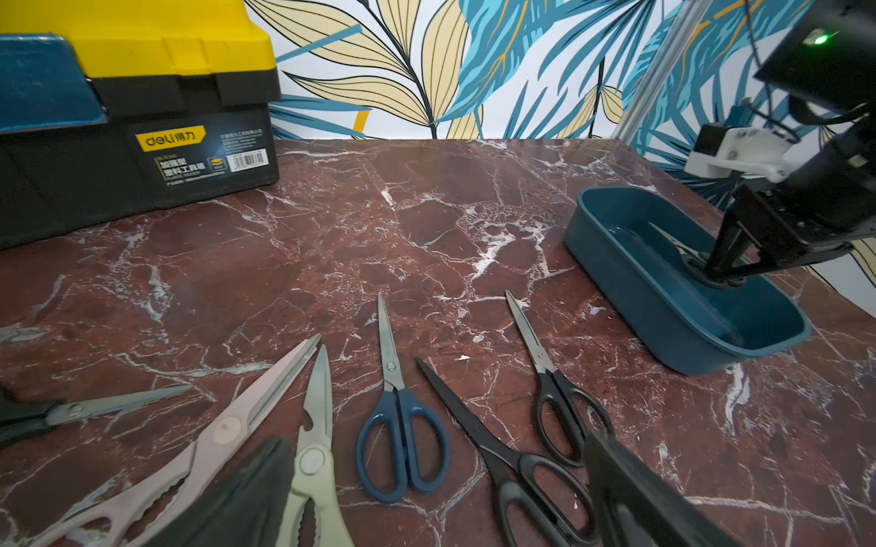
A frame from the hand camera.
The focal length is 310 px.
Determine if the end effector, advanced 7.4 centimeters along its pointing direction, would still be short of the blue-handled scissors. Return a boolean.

True

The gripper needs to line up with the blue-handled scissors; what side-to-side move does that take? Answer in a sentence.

The lateral offset of the blue-handled scissors from the gripper fingertips is 2.9 centimeters to the left.

